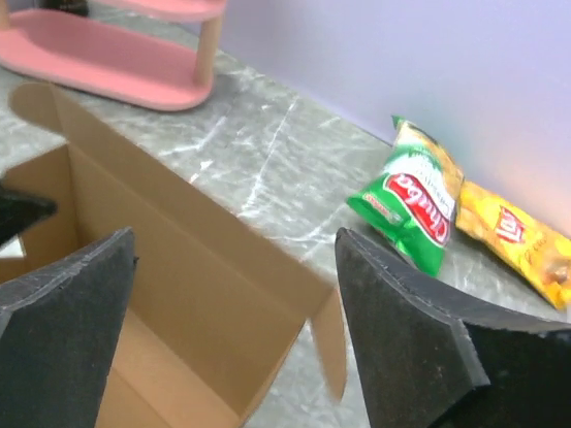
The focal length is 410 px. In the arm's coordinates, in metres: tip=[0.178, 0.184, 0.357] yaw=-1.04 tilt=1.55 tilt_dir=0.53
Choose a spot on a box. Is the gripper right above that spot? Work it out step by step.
Box: pixel (221, 307)
Where the gripper would land: (176, 410)
Offset right in the picture: about 0.021 m
Offset up in the picture: about 0.052 m
Picture right, in the arm's axes = (cos(yaw), sin(yaw)) = (cos(-1.04), sin(-1.04)) = (0.506, -0.862)
Picture up, in the arm's axes = (-sin(yaw), cos(yaw)) = (0.862, 0.506)
Move = offset right * picture right + offset up * picture up = 0.021 * (0.506, -0.862) + 0.052 * (0.862, 0.506) = (0.055, 0.008) m
New position = tip + move = (0.178, 0.184) + (0.055, 0.008) = (0.233, 0.192) m
Distance to move = sqrt(0.055^2 + 0.008^2) = 0.056 m
Lined up (within 0.02 m)? 0.056 >= 0.02, so no
